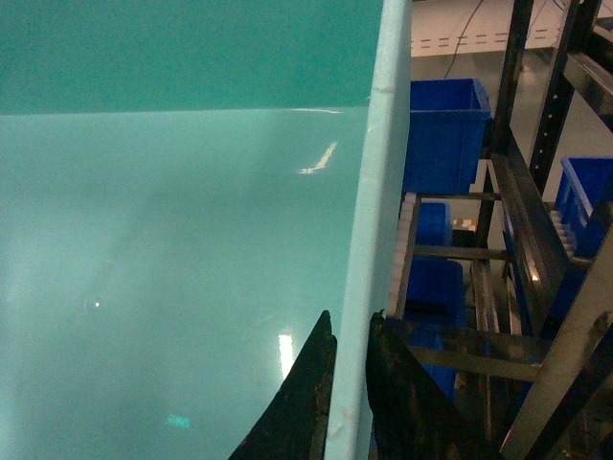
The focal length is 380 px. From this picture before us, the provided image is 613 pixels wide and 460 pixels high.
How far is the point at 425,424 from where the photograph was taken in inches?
2.57

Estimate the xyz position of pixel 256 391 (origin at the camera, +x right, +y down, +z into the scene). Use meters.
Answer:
(-0.023, 0.060, 0.153)

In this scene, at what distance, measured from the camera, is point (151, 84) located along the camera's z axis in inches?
7.20

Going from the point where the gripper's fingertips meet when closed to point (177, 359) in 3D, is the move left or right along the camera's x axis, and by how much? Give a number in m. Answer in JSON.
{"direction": "left", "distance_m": 0.069}

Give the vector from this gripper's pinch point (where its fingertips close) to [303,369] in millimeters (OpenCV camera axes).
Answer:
(-11, 2, -26)

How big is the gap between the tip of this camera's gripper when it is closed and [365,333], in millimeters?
24

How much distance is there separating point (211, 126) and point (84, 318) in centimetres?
11.1

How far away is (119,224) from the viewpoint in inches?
7.58

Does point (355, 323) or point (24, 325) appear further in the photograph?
point (24, 325)

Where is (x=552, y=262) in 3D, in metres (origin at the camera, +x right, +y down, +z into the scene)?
(0.332, 0.031, 0.535)

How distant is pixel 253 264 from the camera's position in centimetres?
17.0

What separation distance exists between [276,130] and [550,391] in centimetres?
44.9

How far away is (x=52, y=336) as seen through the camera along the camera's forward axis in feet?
0.611

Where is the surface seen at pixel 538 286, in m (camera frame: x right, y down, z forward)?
(0.308, 0.064, 0.527)

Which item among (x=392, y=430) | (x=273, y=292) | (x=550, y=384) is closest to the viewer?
(x=392, y=430)

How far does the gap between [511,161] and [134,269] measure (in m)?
0.934

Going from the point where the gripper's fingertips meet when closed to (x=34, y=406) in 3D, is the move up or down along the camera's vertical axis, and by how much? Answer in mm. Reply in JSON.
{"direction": "down", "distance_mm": 55}

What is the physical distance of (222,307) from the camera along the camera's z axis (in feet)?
0.554

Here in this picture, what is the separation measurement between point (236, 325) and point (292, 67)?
0.111 meters

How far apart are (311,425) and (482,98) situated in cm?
87.1

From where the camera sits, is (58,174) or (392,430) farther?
(58,174)

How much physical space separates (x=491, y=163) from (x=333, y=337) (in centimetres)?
103.6

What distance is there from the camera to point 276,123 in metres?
0.181

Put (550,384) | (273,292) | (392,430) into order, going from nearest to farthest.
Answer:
1. (392,430)
2. (273,292)
3. (550,384)

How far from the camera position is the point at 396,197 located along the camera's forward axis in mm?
107

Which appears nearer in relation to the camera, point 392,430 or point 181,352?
point 392,430

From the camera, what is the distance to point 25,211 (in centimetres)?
20.6
